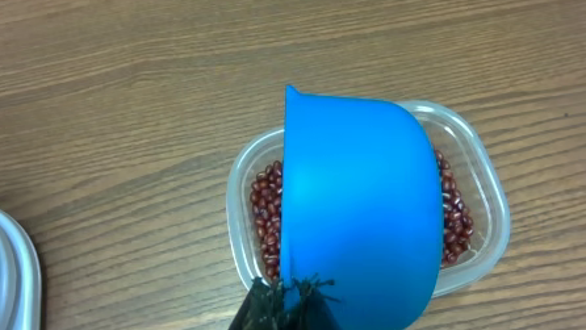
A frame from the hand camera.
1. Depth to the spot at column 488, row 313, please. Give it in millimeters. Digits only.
290
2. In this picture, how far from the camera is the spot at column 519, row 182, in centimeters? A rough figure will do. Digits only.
32
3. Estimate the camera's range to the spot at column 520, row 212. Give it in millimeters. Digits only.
313
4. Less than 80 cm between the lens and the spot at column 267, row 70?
Yes
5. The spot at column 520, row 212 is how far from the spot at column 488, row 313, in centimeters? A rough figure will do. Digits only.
8
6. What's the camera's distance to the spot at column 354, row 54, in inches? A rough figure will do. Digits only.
15
